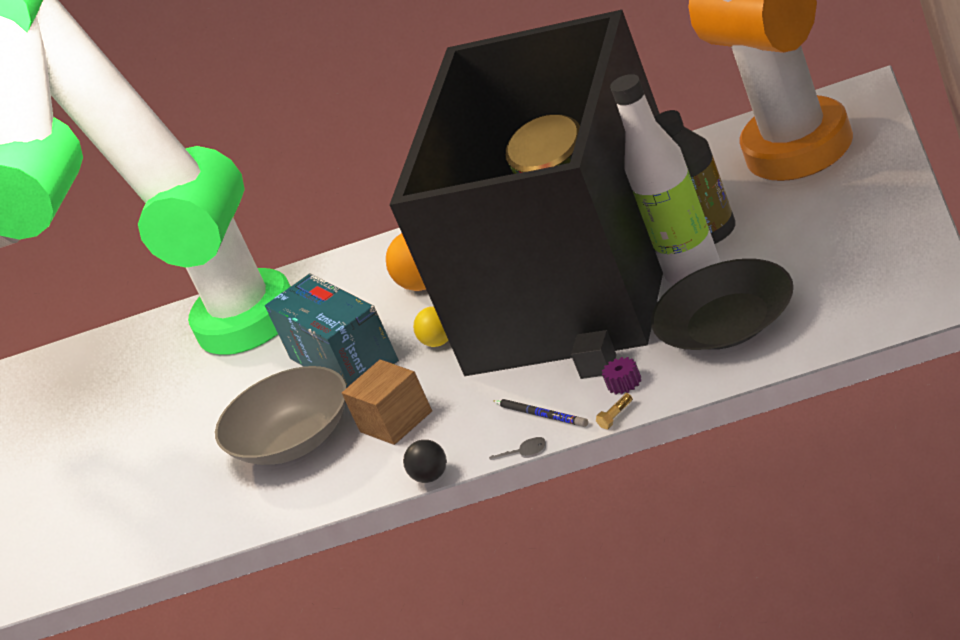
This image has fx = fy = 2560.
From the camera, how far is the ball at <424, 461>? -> Around 2.48 meters
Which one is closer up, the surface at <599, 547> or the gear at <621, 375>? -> The gear at <621, 375>
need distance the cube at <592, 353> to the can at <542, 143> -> Around 0.27 meters
